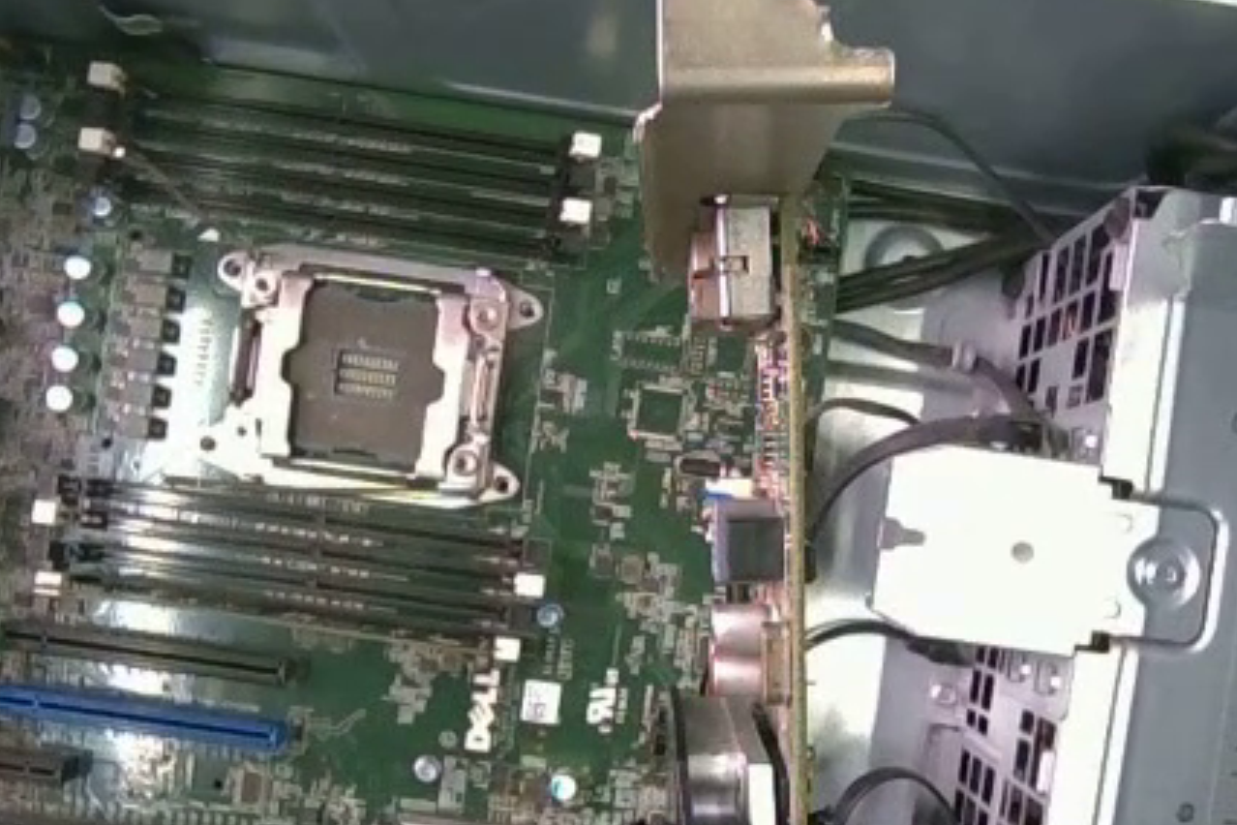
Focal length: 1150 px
Q: How broad is the silver bracket near (1006, 550) (millimeters)? No need to be exact. Digits only.
A: 49
Q: Give an estimate of the overall length of the silver bracket near (1006, 550). In millimeters, please. No need to be exact. Digits only.
A: 85
Q: Camera-to-motherboard near (326, 486) range (millimeters)? No need to be exact. Digits only.
A: 359
